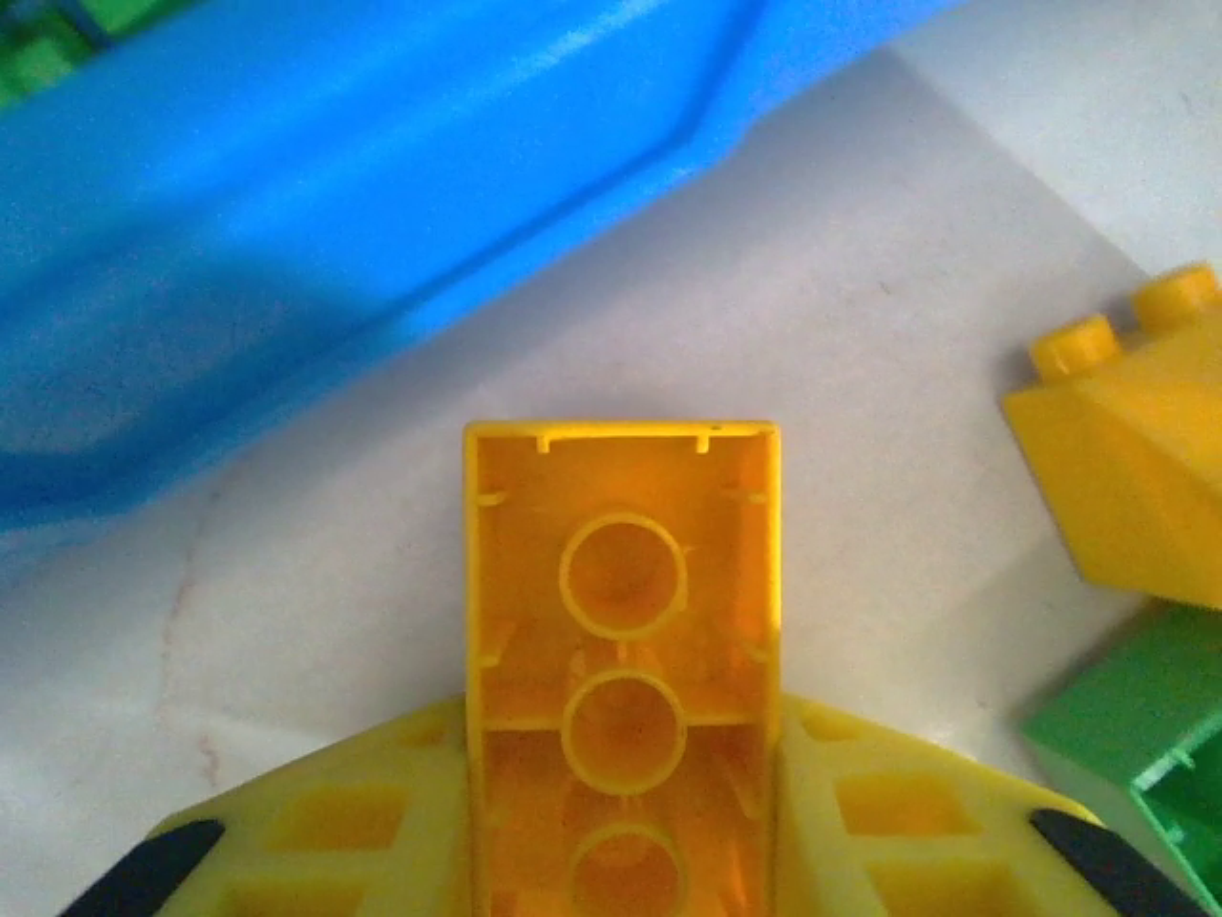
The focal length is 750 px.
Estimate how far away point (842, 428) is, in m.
0.102
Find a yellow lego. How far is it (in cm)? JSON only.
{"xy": [625, 539], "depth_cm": 8.4}
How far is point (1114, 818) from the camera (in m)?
0.088
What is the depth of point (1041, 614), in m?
0.104
